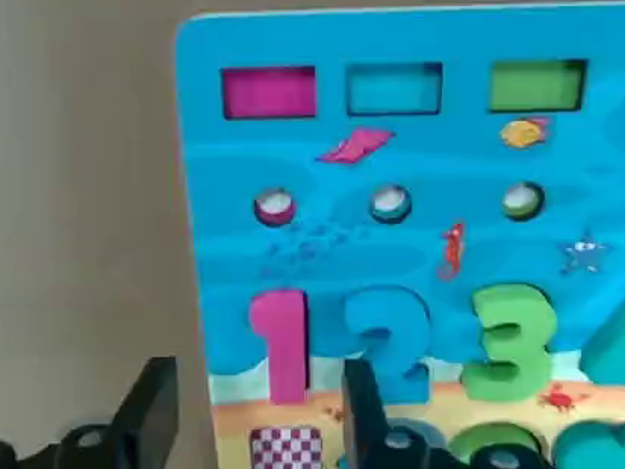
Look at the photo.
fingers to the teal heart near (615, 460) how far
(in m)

0.120

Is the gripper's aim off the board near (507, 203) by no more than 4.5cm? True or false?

false

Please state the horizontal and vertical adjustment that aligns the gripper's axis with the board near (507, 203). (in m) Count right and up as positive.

(0.068, 0.047)

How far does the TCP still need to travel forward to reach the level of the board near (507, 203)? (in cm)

1.5

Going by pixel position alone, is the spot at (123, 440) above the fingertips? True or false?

false

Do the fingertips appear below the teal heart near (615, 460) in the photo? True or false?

false

